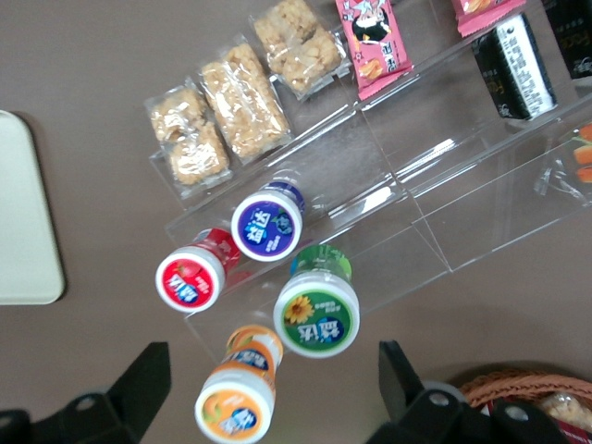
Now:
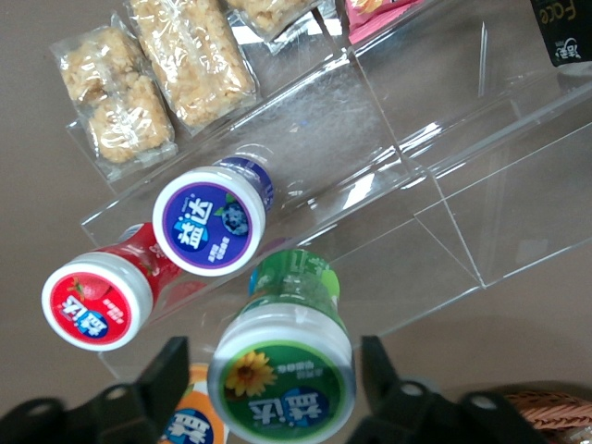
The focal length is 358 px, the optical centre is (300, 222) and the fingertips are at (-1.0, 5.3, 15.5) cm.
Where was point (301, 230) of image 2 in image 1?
[323, 233]
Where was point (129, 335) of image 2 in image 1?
[212, 301]
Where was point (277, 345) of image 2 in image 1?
[314, 292]
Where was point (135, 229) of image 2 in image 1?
[206, 232]
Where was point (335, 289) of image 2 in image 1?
[348, 269]
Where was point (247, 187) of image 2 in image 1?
[290, 203]
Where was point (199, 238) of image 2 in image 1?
[261, 236]
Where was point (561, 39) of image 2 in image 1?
[500, 103]
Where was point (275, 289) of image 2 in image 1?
[309, 267]
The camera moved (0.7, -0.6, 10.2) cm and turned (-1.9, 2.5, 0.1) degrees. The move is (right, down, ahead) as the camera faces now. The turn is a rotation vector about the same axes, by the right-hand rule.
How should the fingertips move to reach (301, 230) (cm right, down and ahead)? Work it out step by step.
In image 1: (323, 233)
Lens distortion: small
Corrected for the turn = (323, 233) rotated by (1.9, -2.5, -0.1) degrees = (307, 221)
Parallax in y = 221 - 230 = -9 px, too small to triangulate
Depth by eye: about 33.0 cm
Right of the camera = (x - centre x) * depth / focal length = (301 - 300) * 33.0 / 358 = 0.1 cm
Down from the camera = (y - centre y) * depth / focal length = (230 - 222) * 33.0 / 358 = 0.7 cm
From the fingertips = (right, down, depth) - fingertips = (0.1, 0.7, 33.0) - (-1.0, 5.3, 15.5) = (1.1, -4.6, 17.5) cm
Between the fingers? no
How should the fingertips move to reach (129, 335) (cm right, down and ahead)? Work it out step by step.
In image 1: (212, 301)
Lens distortion: small
Corrected for the turn = (212, 301) rotated by (1.9, -2.5, -0.1) degrees = (196, 290)
Parallax in x = 196 - 129 = 67 px
Pixels from centre = 196 - 300 = -104 px
Depth = (focal length * move right - pixels from centre * move ahead) / parallax = (358 * 0.7 - (-104) * 10.2) / 67 = (250.6 - (-1060.8)) / 67 = 1311.4 / 67 = 19.6 cm
Right of the camera = (x - centre x) * depth / focal length = (129 - 300) * 19.6 / 358 = -9.4 cm
Down from the camera = (y - centre y) * depth / focal length = (335 - 222) * 19.6 / 358 = 6.2 cm
From the fingertips = (right, down, depth) - fingertips = (-9.4, 6.2, 19.6) - (-1.0, 5.3, 15.5) = (-8.4, 0.9, 4.1) cm
Between the fingers? no
